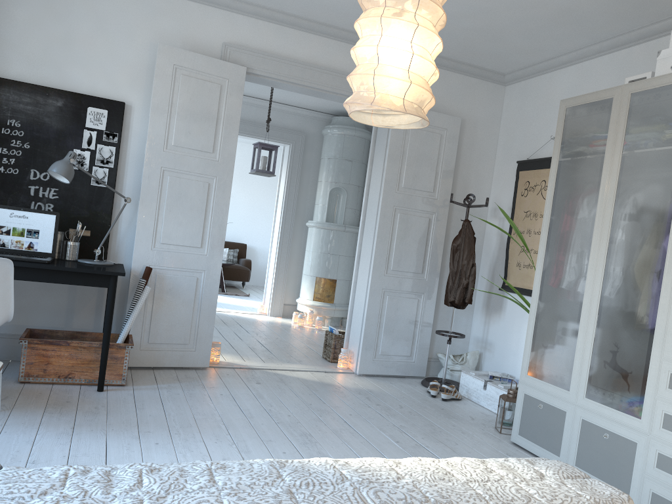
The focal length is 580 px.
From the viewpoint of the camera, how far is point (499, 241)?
5216mm

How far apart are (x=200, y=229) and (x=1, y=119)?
4.90 ft

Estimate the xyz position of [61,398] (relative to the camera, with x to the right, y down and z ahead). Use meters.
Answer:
(-1.61, 0.79, 3.40)

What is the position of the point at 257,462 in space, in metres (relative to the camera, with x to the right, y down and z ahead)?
(-0.18, 0.46, 1.35)

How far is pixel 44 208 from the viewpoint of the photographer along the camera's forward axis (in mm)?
4035

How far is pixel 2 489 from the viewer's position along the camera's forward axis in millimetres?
1056

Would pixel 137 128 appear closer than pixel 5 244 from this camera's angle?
No

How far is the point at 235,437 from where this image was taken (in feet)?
10.3

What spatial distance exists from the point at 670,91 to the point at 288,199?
14.8ft

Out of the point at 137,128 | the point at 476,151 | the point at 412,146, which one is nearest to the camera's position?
the point at 137,128

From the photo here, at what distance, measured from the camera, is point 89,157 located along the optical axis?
13.5ft

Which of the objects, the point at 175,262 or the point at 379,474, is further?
the point at 175,262

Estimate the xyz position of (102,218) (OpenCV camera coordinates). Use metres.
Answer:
(-1.68, -0.31, 4.17)

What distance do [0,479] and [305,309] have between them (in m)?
6.50

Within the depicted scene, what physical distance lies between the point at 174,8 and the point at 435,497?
13.5ft

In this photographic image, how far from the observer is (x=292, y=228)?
7847mm

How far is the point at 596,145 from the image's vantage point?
5.88m

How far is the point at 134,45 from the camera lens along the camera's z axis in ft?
13.8

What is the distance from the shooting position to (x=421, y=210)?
200 inches

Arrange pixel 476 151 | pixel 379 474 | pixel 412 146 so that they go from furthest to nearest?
pixel 476 151, pixel 412 146, pixel 379 474

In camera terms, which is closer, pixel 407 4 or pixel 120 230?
pixel 407 4

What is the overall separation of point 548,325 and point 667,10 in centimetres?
319

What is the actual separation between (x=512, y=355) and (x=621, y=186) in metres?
2.06
